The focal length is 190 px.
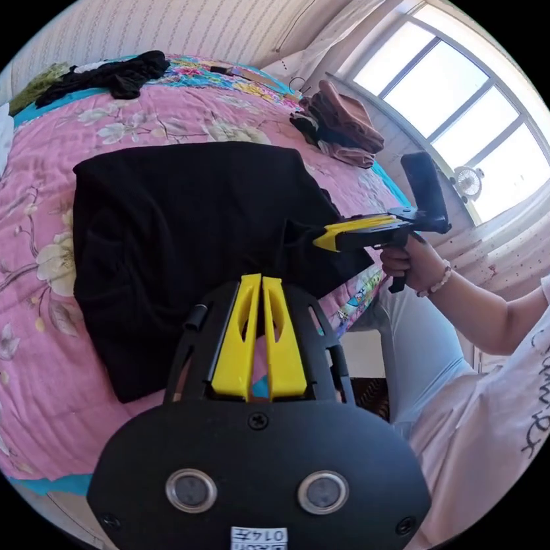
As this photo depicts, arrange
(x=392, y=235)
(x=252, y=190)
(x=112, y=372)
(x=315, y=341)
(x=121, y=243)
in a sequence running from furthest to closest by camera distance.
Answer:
(x=252, y=190) → (x=392, y=235) → (x=121, y=243) → (x=112, y=372) → (x=315, y=341)

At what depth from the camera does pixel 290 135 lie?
522 millimetres

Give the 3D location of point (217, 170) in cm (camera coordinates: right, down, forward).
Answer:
(-8.4, -15.8, 24.5)

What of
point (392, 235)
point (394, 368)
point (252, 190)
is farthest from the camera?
point (394, 368)

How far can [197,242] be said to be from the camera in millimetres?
206

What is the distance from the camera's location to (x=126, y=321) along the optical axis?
13.6cm

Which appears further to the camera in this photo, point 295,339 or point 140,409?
point 140,409

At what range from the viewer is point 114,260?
0.142 m

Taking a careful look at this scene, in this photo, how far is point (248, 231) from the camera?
0.245 metres

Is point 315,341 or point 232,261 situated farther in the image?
point 232,261

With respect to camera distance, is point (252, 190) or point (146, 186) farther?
point (252, 190)

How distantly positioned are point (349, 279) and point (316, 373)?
317mm

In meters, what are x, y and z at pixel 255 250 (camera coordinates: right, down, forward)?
(-0.025, -0.033, 0.241)

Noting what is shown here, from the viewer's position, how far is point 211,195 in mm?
230

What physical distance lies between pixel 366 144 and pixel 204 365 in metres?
0.832

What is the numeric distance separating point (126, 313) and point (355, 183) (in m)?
0.704

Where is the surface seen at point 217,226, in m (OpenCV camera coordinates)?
(-0.074, -0.062, 0.225)

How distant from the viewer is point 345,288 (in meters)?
0.340

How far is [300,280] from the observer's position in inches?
10.32

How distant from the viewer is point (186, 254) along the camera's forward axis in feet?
0.640

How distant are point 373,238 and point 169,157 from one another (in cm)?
28.8

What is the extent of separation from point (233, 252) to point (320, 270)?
140 mm

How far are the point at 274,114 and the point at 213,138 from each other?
38.2 cm
